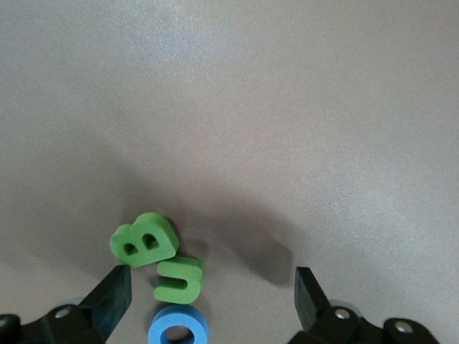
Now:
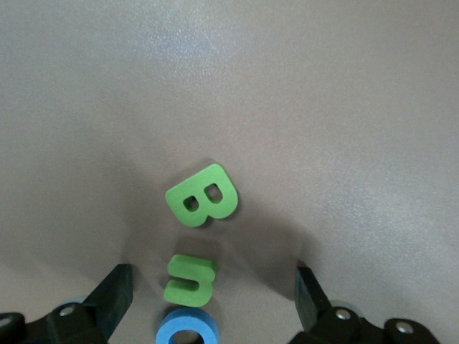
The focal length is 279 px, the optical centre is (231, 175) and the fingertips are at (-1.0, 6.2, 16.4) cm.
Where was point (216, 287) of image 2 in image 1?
[204, 283]
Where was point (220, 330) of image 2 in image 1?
[209, 324]
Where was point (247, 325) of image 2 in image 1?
[235, 318]
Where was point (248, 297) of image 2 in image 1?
[235, 292]
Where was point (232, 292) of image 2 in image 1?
[219, 288]
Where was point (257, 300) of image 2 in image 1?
[243, 295]
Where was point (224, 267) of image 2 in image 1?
[212, 264]
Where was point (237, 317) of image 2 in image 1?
[224, 311]
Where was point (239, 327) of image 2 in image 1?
[227, 321]
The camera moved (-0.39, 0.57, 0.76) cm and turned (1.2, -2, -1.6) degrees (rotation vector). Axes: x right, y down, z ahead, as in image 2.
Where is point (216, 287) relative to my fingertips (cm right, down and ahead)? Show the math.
In image 1: (204, 283)
Lens distortion: small
Corrected for the turn = (204, 283) rotated by (-1.2, 2, 1.6) degrees = (211, 289)
Disparity in x = 211 - 216 = -5 px, too small to triangulate
Depth ~ 14.6 cm
Right of the camera = (x - centre x) * depth / focal length = (216 - 231) * 14.6 / 279 = -0.8 cm
Down from the camera = (y - centre y) * depth / focal length = (287 - 175) * 14.6 / 279 = 5.9 cm
Offset = (right, down, depth) - fingertips = (-0.8, 5.9, 14.6) - (-1.0, 6.2, 16.4) = (0.2, -0.3, -1.8) cm
Is that point where the fingertips would close? yes
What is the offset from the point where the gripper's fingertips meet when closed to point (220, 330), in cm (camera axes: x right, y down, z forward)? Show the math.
In image 1: (209, 324)
Lens distortion: small
Corrected for the turn = (209, 324) rotated by (-1.2, 2, 1.6) degrees = (214, 331)
Disparity in x = 214 - 220 = -6 px, too small to triangulate
Depth ~ 15.0 cm
Right of the camera = (x - centre x) * depth / focal length = (220 - 231) * 15.0 / 279 = -0.6 cm
Down from the camera = (y - centre y) * depth / focal length = (330 - 175) * 15.0 / 279 = 8.3 cm
Offset = (right, down, depth) - fingertips = (-0.6, 8.3, 15.0) - (-1.0, 6.2, 16.4) = (0.4, 2.1, -1.4) cm
Is that point where the fingertips would close? no
